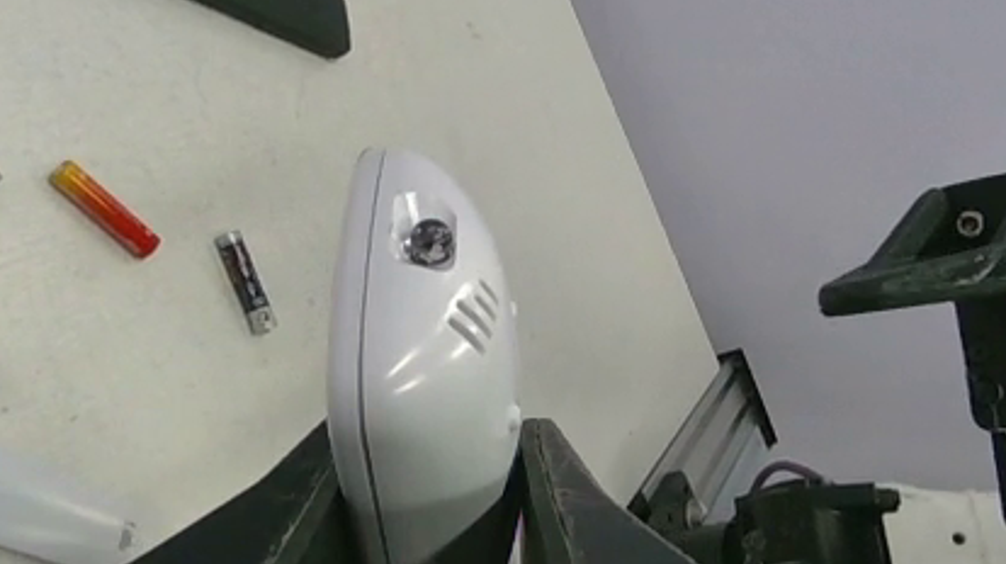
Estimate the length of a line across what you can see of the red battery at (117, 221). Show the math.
True span ≈ 4.3 cm
Edge pixels: (56, 168), (151, 251)
Span in the image = sqrt((151 - 56)^2 + (251 - 168)^2) = 126 px
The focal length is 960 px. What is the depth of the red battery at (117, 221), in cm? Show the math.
Depth = focal length * true span / span in the image = 960 * 4.3 / 126 = 32.8 cm
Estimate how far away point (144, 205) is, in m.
0.36
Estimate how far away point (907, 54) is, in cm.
70.1
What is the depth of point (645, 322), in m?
0.71
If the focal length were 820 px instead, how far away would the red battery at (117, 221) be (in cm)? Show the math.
Depth = focal length * true span / span in the image = 820 * 4.3 / 126 = 28.0 cm
